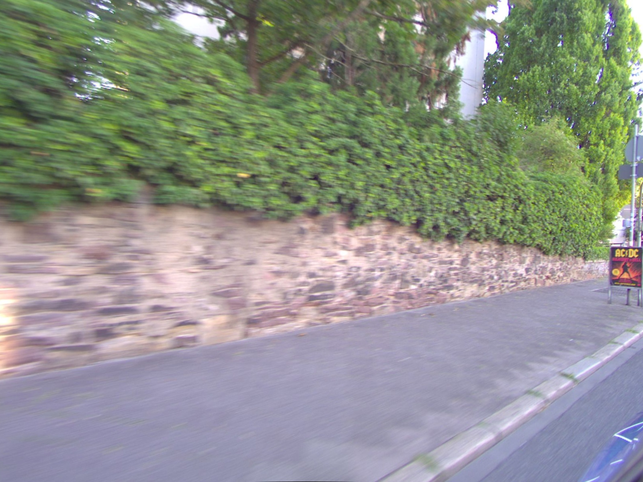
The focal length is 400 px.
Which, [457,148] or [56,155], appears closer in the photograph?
[56,155]

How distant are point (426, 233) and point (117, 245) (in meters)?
5.36

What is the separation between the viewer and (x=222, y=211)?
4699 mm

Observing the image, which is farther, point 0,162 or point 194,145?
point 194,145

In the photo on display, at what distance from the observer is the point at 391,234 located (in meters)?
6.84

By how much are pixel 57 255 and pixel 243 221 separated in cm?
201

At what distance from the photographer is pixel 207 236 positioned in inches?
179

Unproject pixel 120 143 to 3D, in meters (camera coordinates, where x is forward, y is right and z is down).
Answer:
(3.67, -1.89, -0.89)

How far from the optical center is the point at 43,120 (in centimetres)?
334

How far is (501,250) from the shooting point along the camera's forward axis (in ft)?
31.2

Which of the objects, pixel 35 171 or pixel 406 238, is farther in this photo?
pixel 406 238

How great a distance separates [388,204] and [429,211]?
3.60 feet

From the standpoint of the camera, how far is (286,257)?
5365mm

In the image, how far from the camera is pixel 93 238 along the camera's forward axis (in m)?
3.79

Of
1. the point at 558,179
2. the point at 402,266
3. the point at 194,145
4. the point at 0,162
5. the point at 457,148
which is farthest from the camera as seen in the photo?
the point at 558,179

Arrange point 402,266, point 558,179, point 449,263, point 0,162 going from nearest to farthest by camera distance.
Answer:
1. point 0,162
2. point 402,266
3. point 449,263
4. point 558,179

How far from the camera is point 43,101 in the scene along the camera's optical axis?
129 inches

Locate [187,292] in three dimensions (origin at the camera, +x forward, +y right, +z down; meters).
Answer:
(4.48, -1.52, 0.56)

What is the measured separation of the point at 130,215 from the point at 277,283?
6.69 ft

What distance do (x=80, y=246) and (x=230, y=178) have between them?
1744 mm

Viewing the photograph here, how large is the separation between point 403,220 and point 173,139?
13.2ft

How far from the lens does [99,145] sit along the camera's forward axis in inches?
140

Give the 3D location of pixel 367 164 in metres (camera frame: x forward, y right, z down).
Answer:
(5.94, 0.68, -1.09)
